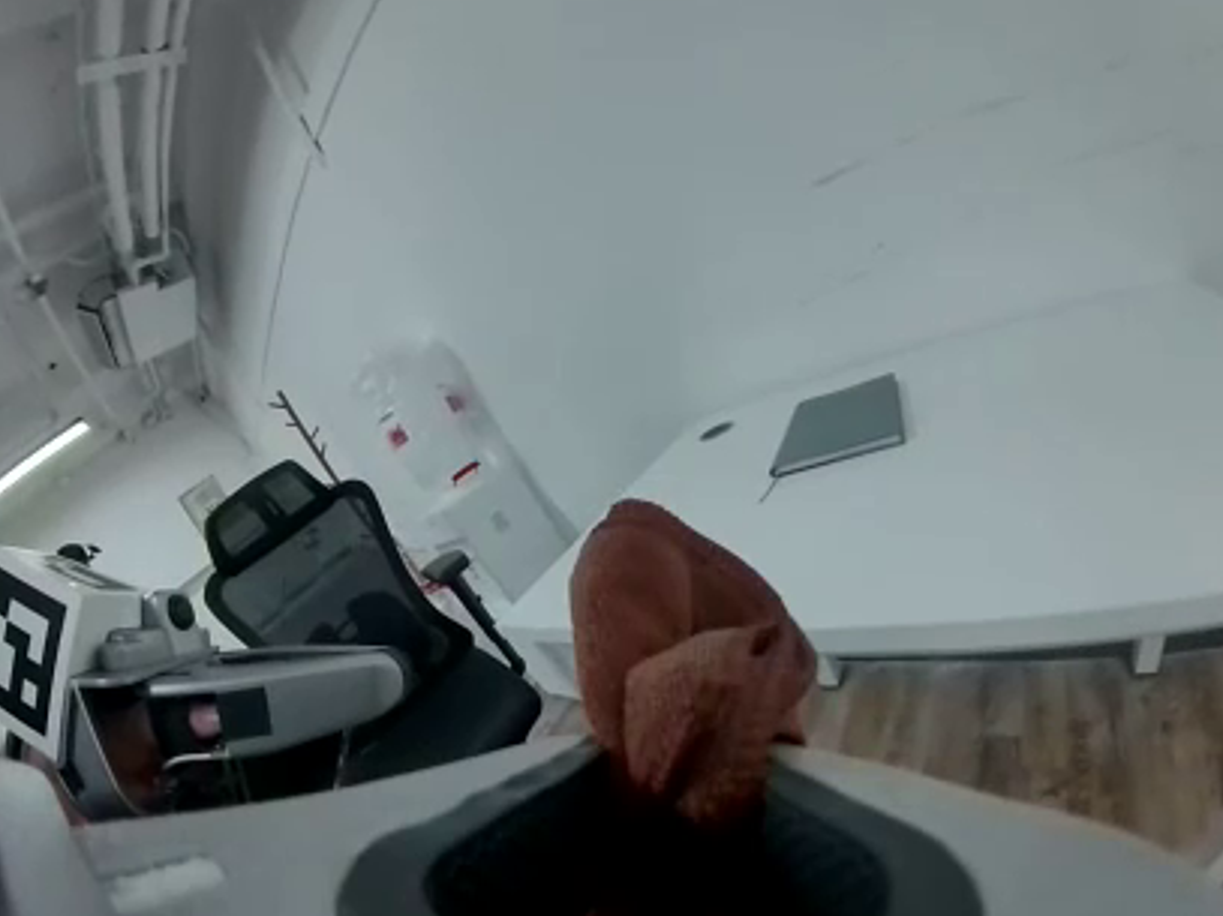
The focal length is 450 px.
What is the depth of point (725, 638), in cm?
10.0
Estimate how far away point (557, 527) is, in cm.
156.7
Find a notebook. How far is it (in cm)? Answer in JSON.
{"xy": [842, 421], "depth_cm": 55.1}
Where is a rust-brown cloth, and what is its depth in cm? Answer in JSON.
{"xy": [674, 659], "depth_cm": 9.7}
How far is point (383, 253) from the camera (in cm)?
128.5
